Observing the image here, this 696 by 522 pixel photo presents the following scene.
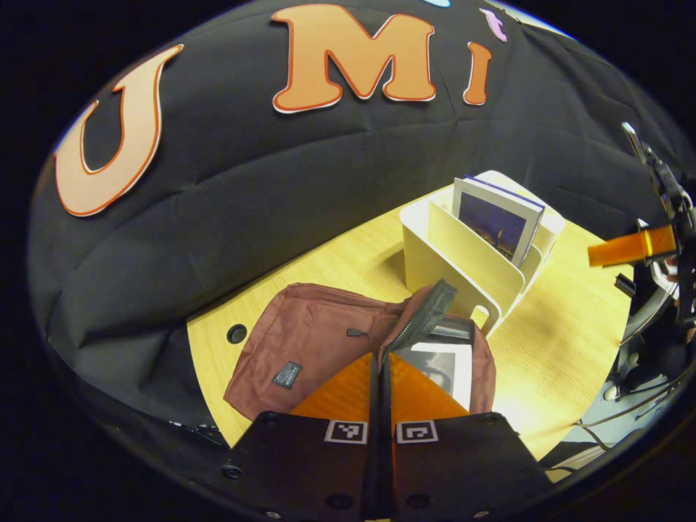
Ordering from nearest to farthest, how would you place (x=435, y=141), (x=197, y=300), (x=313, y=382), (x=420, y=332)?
(x=420, y=332) < (x=313, y=382) < (x=197, y=300) < (x=435, y=141)

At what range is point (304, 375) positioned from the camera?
0.31 m

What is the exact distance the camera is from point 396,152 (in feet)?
1.65

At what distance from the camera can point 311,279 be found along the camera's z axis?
56.1cm

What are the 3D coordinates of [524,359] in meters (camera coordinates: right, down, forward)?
(0.315, 0.205, 0.294)

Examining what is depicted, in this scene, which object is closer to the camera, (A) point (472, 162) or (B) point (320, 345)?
(B) point (320, 345)

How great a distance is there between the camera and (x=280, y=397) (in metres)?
0.28

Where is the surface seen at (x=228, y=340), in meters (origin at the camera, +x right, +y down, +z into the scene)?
(-0.284, 0.206, 0.460)

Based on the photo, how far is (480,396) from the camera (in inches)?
9.13

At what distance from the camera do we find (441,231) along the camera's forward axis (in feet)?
1.38

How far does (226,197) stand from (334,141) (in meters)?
0.23

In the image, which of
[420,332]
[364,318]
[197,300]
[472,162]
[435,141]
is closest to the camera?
[420,332]

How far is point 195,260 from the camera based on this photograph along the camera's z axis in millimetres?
385

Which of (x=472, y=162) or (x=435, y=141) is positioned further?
(x=472, y=162)

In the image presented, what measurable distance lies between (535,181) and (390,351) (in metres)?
1.38

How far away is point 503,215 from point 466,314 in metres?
0.20

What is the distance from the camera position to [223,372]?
1.321ft

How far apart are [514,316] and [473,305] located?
0.544ft

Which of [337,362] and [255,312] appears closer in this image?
[337,362]

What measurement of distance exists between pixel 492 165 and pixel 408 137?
0.56 metres

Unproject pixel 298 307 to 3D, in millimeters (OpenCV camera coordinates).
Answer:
(-85, 88, 379)

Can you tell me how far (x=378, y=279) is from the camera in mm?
531

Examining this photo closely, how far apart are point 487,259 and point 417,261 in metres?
0.12
